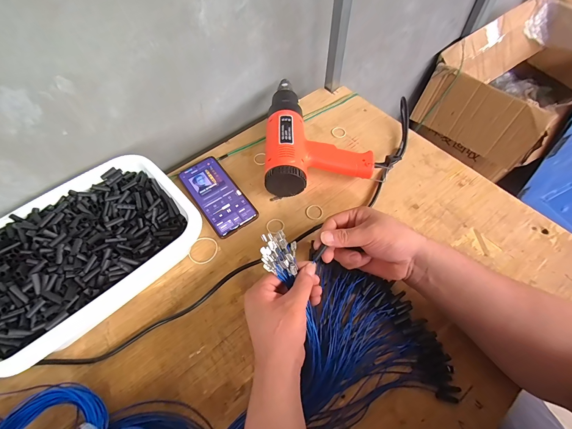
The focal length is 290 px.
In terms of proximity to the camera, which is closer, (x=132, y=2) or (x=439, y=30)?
(x=132, y=2)

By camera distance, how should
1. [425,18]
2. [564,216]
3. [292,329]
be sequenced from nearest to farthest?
[292,329], [425,18], [564,216]

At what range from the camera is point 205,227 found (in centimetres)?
48.9

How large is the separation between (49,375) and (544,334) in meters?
0.600

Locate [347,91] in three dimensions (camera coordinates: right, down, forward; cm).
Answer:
(14.1, -28.5, 67.2)

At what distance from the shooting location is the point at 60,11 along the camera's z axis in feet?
1.197

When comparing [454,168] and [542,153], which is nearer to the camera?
[454,168]

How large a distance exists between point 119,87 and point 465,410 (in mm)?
657

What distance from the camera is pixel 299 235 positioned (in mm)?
485

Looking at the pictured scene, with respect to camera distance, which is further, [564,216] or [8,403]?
[564,216]

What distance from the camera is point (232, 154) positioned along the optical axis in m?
0.574

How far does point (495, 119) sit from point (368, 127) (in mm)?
774

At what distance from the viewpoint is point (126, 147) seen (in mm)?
527

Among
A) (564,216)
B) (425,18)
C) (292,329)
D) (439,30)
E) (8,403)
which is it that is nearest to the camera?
(292,329)

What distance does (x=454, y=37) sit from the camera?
1.178 metres

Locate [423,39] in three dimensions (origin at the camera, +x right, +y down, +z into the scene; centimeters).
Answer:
(49.1, -62.6, 104.2)

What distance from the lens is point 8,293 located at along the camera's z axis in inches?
13.73

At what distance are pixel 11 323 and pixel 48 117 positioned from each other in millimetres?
285

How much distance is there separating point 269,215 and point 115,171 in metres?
0.258

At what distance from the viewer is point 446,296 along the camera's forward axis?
1.188 feet

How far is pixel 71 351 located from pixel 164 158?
0.365 m

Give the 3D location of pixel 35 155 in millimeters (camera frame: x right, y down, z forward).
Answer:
(-385, -91, 448)

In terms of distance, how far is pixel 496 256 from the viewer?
453 millimetres
